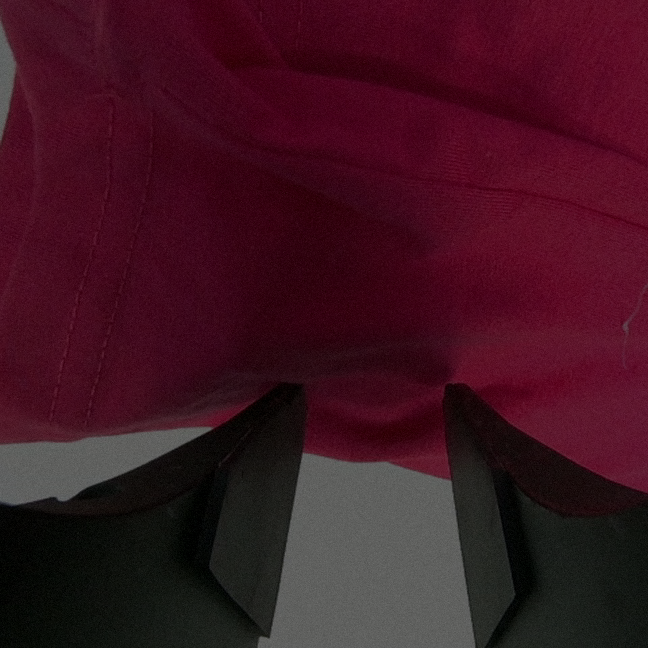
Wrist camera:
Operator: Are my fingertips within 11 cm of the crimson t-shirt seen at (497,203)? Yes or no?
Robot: yes
